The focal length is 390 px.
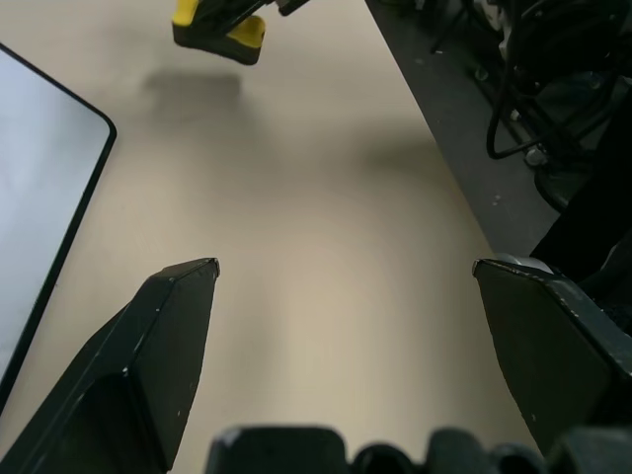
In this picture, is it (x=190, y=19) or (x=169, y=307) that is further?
(x=190, y=19)

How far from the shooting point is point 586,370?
6.2 cm

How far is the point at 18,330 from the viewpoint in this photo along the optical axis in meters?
0.15

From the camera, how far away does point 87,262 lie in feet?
0.64

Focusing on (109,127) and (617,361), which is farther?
(109,127)

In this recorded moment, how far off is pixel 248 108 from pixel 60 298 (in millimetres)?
184

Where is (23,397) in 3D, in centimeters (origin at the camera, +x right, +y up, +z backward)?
(-11.6, -6.2, -15.4)

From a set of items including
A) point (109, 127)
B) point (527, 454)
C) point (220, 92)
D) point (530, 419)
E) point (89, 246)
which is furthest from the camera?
point (220, 92)

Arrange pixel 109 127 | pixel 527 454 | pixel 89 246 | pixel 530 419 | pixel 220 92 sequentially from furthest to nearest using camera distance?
1. pixel 220 92
2. pixel 109 127
3. pixel 89 246
4. pixel 530 419
5. pixel 527 454

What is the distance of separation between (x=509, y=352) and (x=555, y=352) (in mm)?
17

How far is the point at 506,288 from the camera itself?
89 millimetres

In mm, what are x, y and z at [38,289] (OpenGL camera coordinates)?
(-114, -20, -160)

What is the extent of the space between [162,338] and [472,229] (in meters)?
0.24

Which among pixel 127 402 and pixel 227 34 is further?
pixel 227 34

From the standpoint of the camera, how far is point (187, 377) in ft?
0.26

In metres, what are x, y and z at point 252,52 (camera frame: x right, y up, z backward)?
(-0.044, 0.130, -0.268)

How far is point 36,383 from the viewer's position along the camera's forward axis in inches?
6.20

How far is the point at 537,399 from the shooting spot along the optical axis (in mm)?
74

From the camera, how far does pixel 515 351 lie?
8.3 cm

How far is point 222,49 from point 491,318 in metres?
0.25

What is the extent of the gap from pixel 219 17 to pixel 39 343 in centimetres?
20.7

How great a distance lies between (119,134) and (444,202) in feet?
0.73

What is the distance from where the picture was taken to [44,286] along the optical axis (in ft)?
0.53
